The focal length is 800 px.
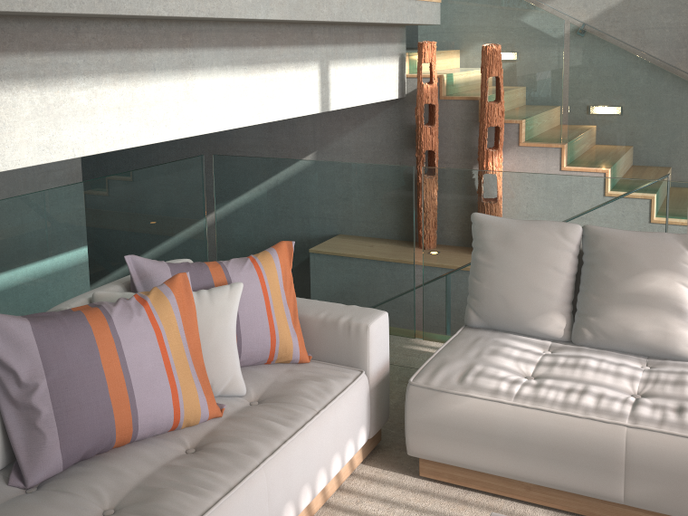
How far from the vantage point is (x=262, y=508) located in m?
2.53

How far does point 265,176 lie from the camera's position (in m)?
4.76

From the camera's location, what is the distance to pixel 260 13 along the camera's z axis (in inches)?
151

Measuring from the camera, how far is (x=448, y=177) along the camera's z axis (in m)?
4.25

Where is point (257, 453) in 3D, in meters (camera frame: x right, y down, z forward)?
(-0.27, 0.60, 2.57)

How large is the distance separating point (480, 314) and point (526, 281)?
26cm

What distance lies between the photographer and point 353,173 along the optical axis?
449cm

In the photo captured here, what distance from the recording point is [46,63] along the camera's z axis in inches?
121

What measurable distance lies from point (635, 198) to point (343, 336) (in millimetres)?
1658

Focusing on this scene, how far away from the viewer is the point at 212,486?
7.85 feet

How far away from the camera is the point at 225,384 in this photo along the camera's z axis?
2.94 metres

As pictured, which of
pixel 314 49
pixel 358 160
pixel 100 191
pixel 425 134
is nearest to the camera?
pixel 100 191

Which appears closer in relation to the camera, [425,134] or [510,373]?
[510,373]

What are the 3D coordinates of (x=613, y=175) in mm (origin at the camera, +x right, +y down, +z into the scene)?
(2001, -614, 5913)

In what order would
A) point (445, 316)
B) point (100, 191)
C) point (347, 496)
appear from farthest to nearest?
1. point (445, 316)
2. point (100, 191)
3. point (347, 496)

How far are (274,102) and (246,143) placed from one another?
104 inches

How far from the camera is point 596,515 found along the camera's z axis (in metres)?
2.89

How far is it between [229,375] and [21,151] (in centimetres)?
116

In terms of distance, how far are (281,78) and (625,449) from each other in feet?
9.35

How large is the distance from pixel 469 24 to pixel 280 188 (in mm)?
2385

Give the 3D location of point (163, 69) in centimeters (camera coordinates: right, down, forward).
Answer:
(-85, -88, 369)

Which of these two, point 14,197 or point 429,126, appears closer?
point 14,197

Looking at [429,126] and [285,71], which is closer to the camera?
[285,71]
